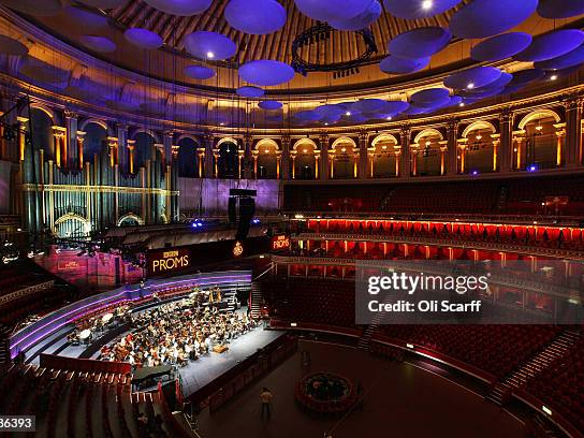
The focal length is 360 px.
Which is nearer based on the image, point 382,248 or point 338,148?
point 382,248

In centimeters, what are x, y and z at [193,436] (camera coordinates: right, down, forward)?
(-361, 800, 1314)

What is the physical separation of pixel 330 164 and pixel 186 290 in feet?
61.1

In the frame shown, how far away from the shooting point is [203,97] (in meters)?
31.2

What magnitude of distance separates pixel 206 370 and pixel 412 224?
21.3 m

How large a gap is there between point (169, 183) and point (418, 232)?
21671 millimetres

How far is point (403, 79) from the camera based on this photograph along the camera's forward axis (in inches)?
1169

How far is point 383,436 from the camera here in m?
14.5

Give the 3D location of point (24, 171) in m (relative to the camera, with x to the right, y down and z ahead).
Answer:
(-15.04, -2.68, 20.17)

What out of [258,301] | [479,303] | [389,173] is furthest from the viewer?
[389,173]

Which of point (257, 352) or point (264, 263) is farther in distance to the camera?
point (264, 263)

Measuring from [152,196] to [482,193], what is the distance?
88.2 feet

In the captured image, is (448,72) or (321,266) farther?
(321,266)

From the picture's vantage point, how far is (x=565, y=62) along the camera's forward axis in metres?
13.2

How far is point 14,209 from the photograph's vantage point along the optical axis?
65.2ft

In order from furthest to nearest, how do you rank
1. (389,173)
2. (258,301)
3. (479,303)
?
(389,173)
(258,301)
(479,303)

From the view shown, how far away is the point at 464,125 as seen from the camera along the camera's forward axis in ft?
102

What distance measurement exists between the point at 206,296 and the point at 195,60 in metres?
18.2

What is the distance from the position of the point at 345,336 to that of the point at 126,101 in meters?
24.3

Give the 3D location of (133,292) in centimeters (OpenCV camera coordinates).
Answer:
(-1056, 491, 2387)

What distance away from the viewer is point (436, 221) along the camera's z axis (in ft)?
96.4

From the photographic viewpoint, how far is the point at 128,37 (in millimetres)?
12439

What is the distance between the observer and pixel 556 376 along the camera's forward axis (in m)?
17.0
